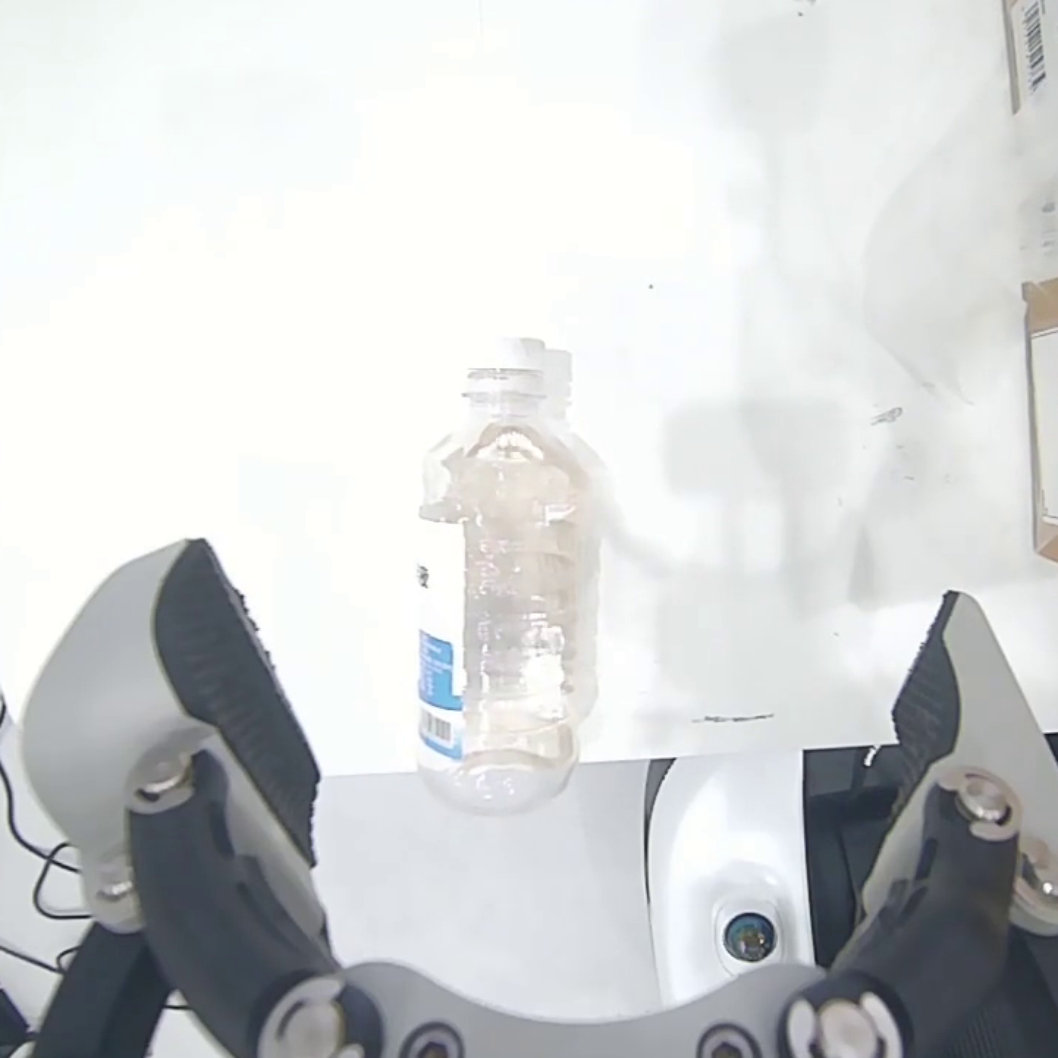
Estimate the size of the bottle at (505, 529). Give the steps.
True span ≈ 19.0 cm
Edges: (503, 812), (507, 339)
Apparent span = √((507 - 503)² + (812 - 339)²) = 473 px
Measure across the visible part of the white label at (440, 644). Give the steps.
True span ≈ 8.9 cm
Edges: (440, 521), (440, 757)
Apparent span = 757 - 521 = 236 px
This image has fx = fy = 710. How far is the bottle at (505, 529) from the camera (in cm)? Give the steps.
Distance from the camera = focal length × true span / apparent span = 710 × 19.0 / 473 = 28.5 cm
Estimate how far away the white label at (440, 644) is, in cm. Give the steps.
Distance from the camera = focal length × true span / apparent span = 710 × 8.9 / 236 = 26.8 cm
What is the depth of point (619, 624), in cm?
31.1
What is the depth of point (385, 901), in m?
1.065
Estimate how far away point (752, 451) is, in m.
0.293
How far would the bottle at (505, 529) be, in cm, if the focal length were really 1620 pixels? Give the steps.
Distance from the camera = focal length × true span / apparent span = 1620 × 19.0 / 473 = 65.1 cm
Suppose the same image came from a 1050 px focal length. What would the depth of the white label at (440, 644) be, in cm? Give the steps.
Distance from the camera = focal length × true span / apparent span = 1050 × 8.9 / 236 = 39.6 cm
